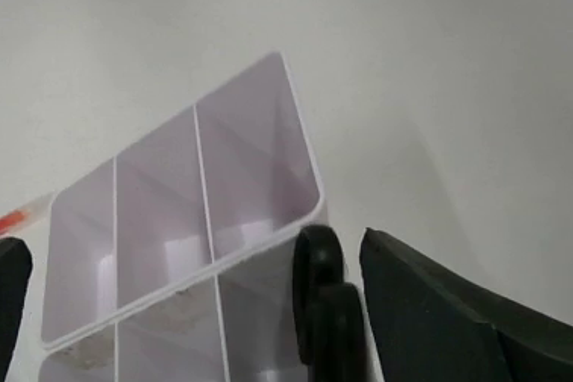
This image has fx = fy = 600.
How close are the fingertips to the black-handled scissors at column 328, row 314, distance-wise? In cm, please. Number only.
5.4

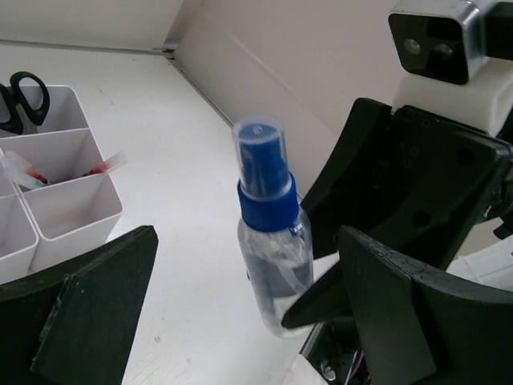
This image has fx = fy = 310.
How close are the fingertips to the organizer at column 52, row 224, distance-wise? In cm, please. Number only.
32.5

